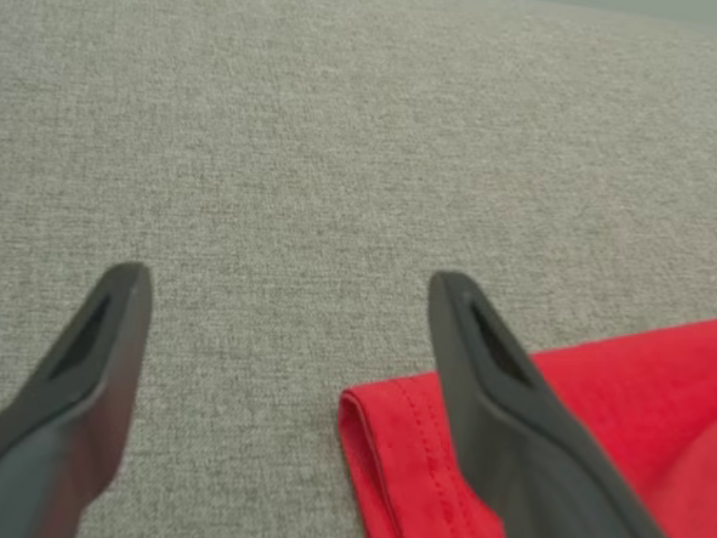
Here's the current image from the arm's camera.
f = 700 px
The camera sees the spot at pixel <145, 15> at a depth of 28 cm.
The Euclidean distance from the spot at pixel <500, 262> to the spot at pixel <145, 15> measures 18 cm.
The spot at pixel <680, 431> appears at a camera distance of 20 cm.
